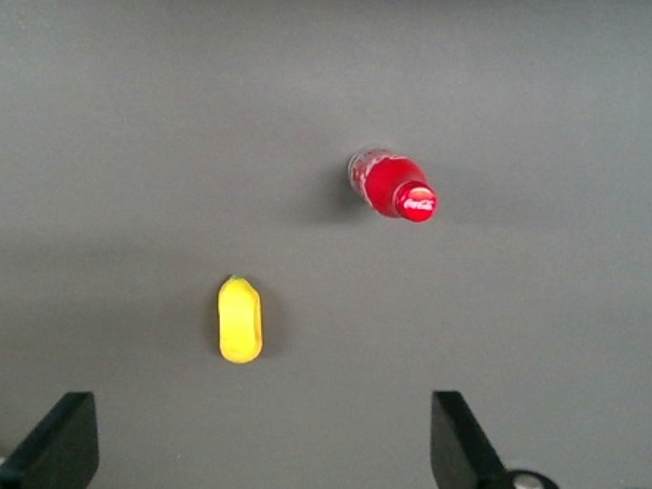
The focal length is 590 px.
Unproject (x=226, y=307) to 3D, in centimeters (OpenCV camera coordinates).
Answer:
(-9.7, 6.1, 57.0)

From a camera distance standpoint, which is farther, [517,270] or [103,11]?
[517,270]

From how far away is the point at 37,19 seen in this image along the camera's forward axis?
20.82 inches

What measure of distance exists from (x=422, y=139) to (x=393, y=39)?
4.10 inches

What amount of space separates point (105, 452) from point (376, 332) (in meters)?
0.33

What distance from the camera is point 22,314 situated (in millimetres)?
601

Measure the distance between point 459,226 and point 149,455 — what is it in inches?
16.57

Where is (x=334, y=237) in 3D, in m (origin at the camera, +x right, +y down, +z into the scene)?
(0.008, -0.007, 0.611)

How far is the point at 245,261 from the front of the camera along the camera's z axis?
23.92 inches

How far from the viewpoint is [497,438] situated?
718 millimetres

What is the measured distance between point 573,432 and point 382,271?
11.83 inches

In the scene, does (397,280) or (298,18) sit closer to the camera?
(298,18)

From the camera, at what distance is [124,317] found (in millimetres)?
611

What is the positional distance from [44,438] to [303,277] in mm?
501

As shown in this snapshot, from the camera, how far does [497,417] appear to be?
69.9cm

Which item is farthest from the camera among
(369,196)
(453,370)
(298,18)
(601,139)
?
(453,370)

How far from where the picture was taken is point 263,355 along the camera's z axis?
639mm

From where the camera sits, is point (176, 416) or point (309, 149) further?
point (176, 416)

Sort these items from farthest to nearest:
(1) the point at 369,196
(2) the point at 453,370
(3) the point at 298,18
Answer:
(2) the point at 453,370, (3) the point at 298,18, (1) the point at 369,196

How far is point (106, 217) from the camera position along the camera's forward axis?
581 mm

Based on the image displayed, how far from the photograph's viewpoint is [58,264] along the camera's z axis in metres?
0.59

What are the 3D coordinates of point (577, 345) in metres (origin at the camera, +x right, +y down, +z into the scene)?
(0.277, 0.110, 0.675)

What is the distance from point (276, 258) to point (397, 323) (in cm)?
15.0
